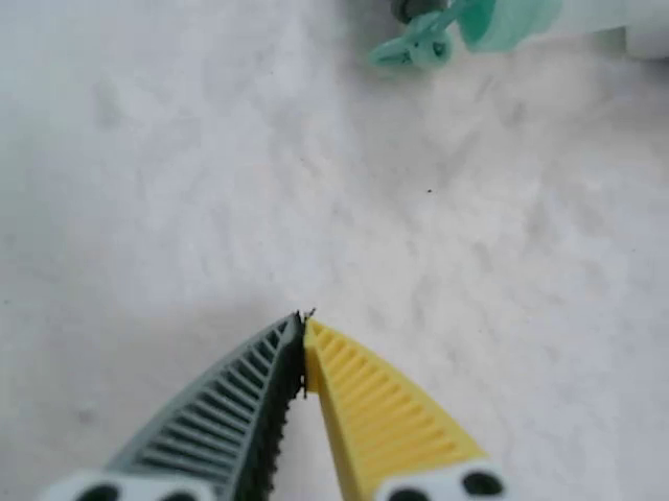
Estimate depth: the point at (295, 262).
5.8 in
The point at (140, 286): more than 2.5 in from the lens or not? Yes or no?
Yes
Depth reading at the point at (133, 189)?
6.0 in
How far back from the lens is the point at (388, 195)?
5.8 in
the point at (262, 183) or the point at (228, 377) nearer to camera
The point at (228, 377)
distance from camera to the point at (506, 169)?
5.8 in
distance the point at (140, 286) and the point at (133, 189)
1.3 in
